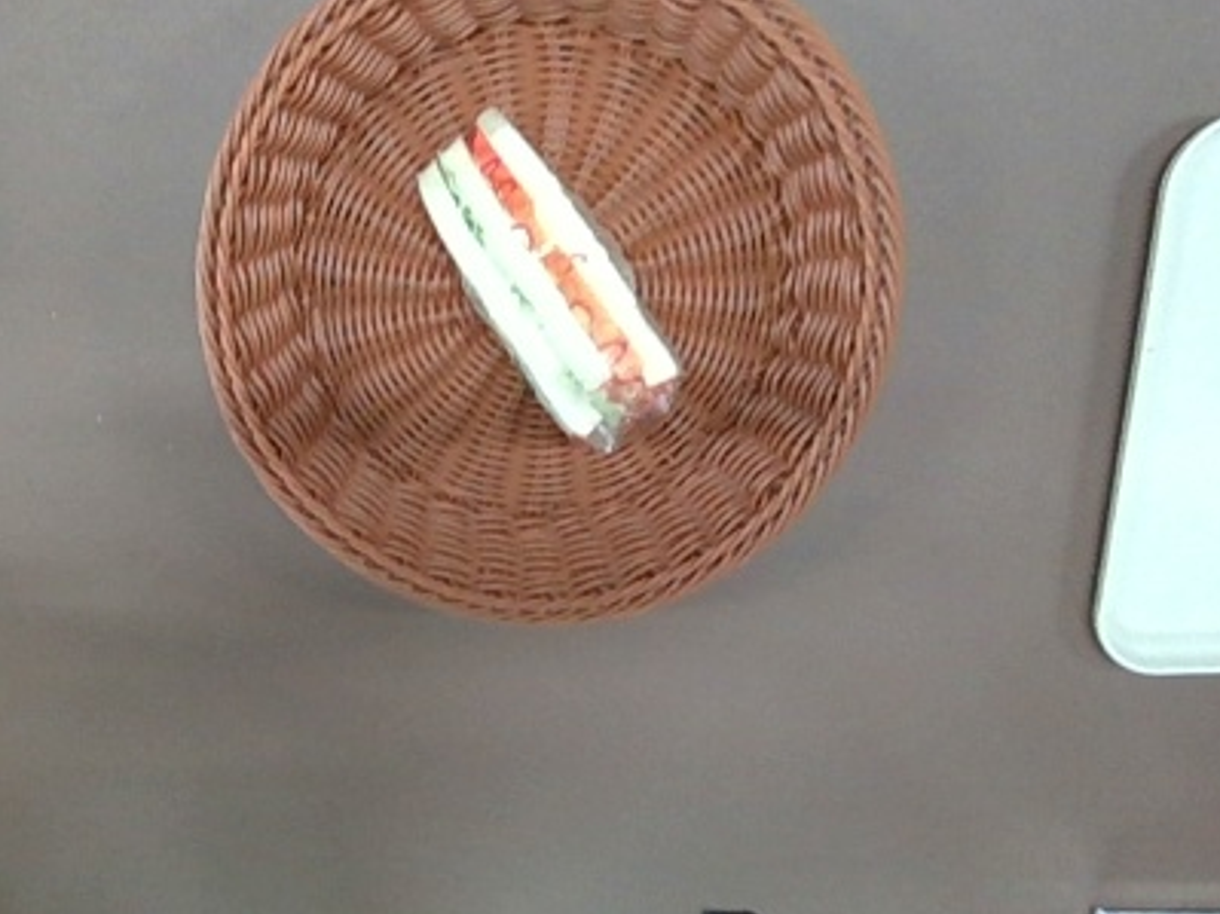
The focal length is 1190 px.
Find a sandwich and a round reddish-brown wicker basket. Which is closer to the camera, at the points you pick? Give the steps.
Sandwich: at (551, 276), depth ~ 45.4 cm
Round reddish-brown wicker basket: at (347, 457), depth ~ 55.3 cm
Depths: 45.4 < 55.3
Answer: sandwich
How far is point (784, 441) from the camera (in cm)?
52.7
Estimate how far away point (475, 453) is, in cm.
56.0
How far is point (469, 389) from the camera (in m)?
0.55
